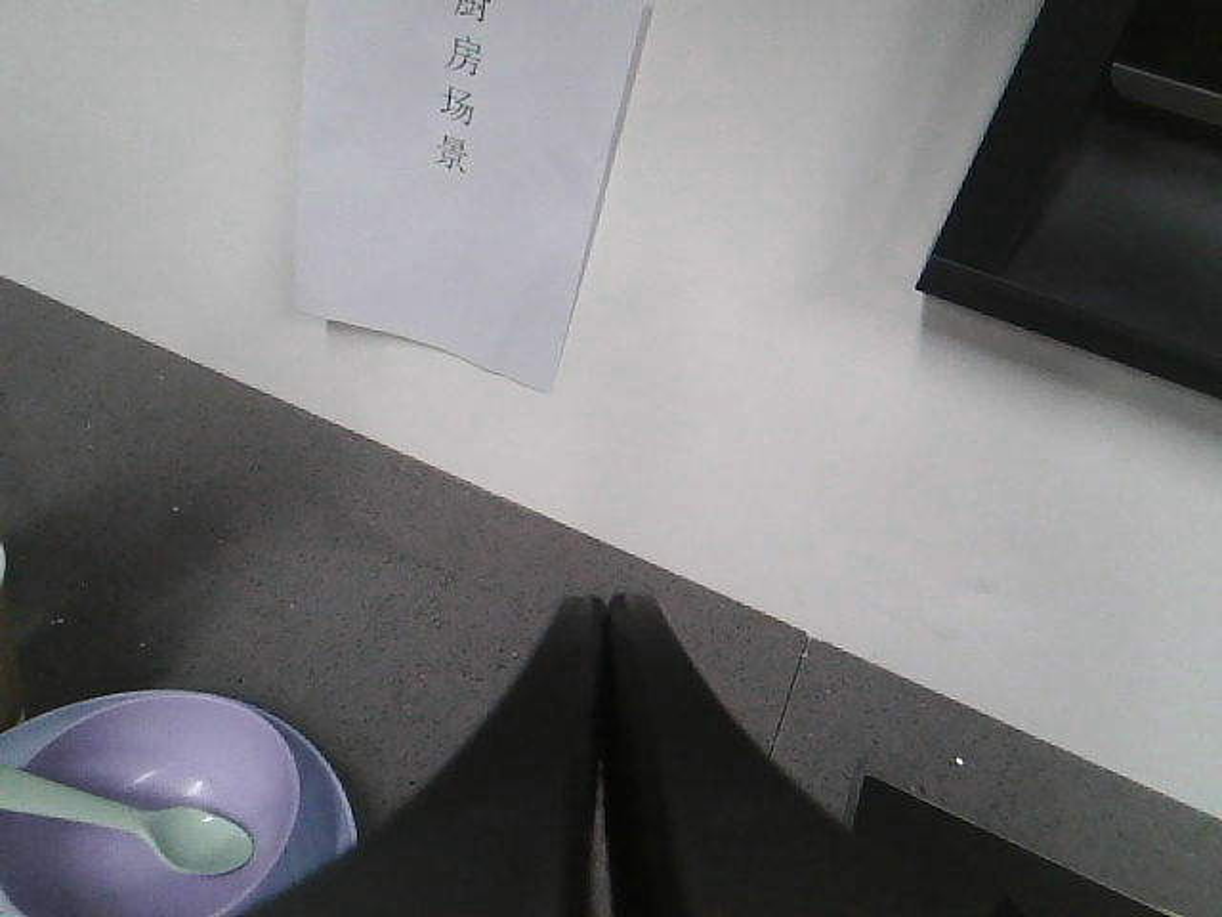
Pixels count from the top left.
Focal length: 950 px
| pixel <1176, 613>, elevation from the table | 13.0 centimeters. |
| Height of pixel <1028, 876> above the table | 0.0 centimeters. |
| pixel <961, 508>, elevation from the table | 14.3 centimeters. |
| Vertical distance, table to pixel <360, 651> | 0.0 centimeters. |
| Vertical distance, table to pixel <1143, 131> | 39.4 centimeters. |
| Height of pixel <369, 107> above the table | 27.5 centimeters. |
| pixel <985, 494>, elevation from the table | 15.9 centimeters. |
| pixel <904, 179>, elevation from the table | 32.9 centimeters. |
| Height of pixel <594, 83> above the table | 32.9 centimeters. |
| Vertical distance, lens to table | 49.1 centimeters. |
